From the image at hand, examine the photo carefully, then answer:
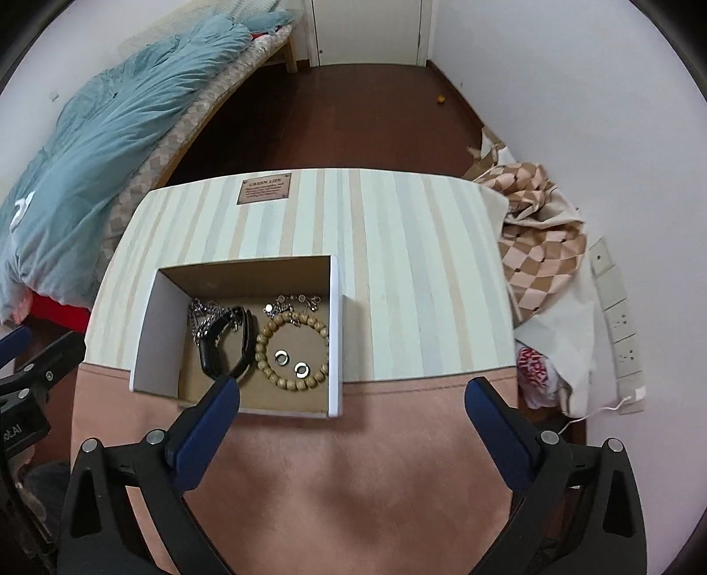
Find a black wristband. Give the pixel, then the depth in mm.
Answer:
(212, 345), 239 mm

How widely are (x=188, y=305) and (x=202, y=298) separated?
19mm

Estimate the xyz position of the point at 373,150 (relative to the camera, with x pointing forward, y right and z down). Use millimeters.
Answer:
(1033, 92, -636)

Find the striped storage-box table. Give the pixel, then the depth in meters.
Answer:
(419, 274), 0.280 meters

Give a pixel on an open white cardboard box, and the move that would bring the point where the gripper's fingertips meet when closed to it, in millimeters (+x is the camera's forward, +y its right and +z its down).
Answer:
(147, 335), offset (67, -186, -4)

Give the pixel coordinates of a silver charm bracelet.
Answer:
(288, 307)

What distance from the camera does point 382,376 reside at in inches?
9.46

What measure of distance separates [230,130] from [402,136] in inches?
36.33

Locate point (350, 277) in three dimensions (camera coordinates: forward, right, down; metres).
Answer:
(0.281, -0.002, -0.024)

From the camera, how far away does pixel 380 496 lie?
19.5 cm

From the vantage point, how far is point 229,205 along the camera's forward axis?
0.333 metres

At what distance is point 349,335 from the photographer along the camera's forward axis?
25.6cm

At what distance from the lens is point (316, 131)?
111.2 cm

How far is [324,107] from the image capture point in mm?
1218

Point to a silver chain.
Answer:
(199, 314)

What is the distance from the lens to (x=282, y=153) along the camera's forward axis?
3.447ft

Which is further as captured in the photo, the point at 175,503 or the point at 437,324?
the point at 437,324

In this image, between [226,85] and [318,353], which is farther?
[226,85]

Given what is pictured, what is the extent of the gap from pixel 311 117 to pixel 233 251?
1.247 meters

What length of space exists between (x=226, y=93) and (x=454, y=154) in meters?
0.965

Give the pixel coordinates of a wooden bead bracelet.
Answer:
(261,354)

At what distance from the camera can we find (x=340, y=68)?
1513 mm
